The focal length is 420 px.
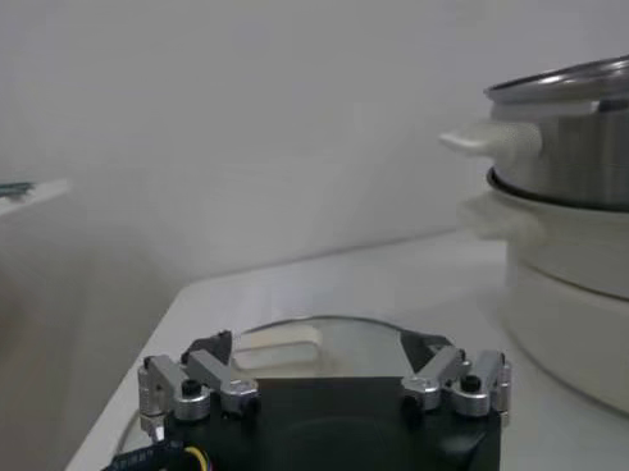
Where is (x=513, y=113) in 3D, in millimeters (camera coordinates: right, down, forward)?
(134, -82, 289)

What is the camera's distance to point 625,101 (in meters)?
0.220

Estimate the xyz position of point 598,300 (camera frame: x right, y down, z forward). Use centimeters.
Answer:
(17.9, 4.1, 27.1)

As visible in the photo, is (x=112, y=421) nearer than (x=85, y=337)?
Yes

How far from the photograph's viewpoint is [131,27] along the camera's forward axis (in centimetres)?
58.0

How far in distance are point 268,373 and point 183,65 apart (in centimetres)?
46.8

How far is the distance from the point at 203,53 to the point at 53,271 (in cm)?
43.7

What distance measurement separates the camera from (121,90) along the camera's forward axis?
605mm

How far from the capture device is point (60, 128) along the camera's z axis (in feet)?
2.024

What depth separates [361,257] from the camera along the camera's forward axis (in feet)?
2.134

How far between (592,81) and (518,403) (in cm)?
22.3

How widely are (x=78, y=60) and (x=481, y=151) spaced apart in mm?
580

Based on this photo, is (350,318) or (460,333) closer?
(460,333)

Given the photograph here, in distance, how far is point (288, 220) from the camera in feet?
2.215

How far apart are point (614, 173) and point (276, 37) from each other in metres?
0.485

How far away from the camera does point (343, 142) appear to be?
64.1 centimetres

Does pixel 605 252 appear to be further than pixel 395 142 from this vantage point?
No

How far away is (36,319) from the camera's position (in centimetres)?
71.0

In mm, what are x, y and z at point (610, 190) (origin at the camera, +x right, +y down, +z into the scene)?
(165, -25, 240)

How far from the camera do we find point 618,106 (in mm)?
223

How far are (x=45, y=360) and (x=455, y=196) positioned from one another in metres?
0.769

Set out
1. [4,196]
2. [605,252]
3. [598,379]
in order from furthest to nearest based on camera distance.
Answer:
1. [4,196]
2. [598,379]
3. [605,252]

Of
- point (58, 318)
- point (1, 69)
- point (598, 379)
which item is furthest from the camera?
point (58, 318)
